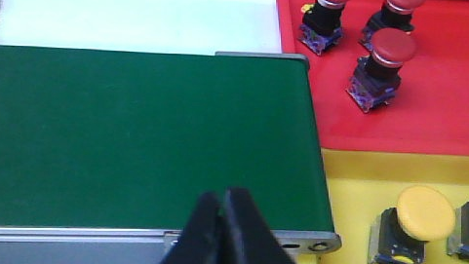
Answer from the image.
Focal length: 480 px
1. Check the distance from my fingertips to the yellow button seen at (425, 212). No need to be exact. Reply in plain English.
roughly 24 centimetres
2. Along the line the hand is pointing, how far ahead of the fingertips does the red tray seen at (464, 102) lie? No need to be exact. Reply in plain English.
34 centimetres forward.
3. Relative to my gripper, is the red tray on the left or the right? Reply in plain English.
Should be right.
